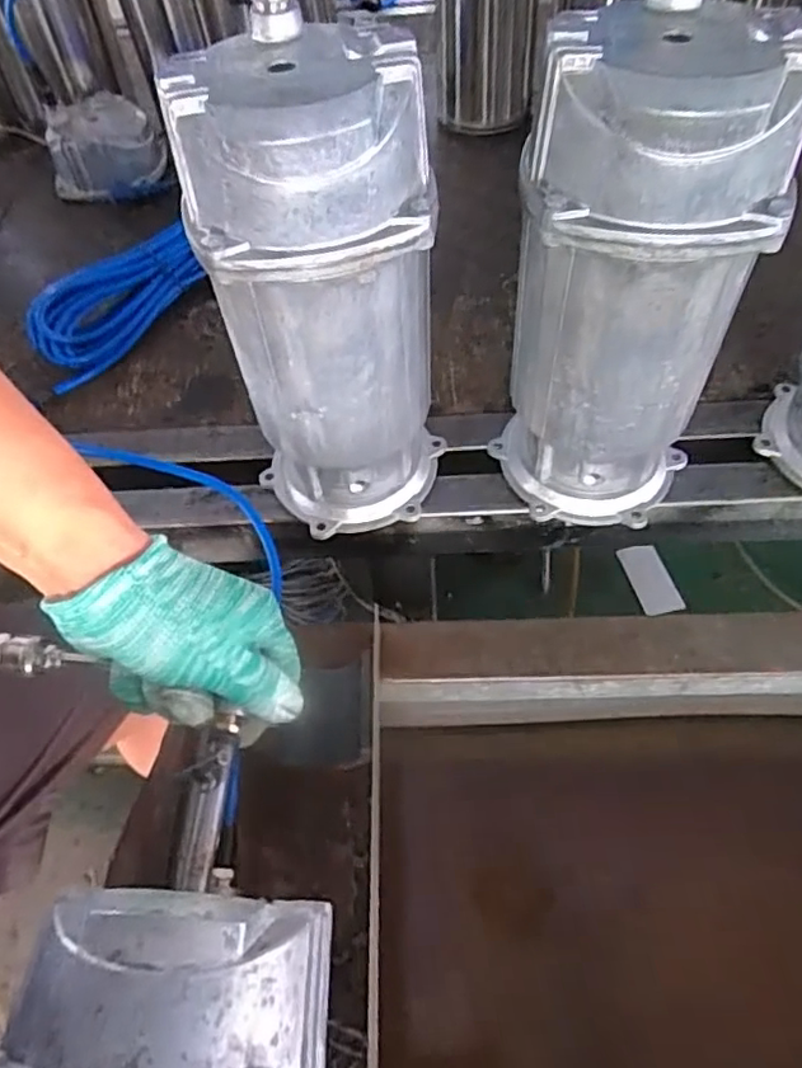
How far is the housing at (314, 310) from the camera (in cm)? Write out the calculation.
Edge pixels: (305, 24), (390, 524)
Real size: about 31.2 cm
Size in pixels = sqrt((390 - 305)^2 + (524 - 24)^2) = 507 px
Focal length: about 710 px
Distance from the camera = focal length * real size / size in pixels = 710 * 31.2 / 507 = 43.7 cm
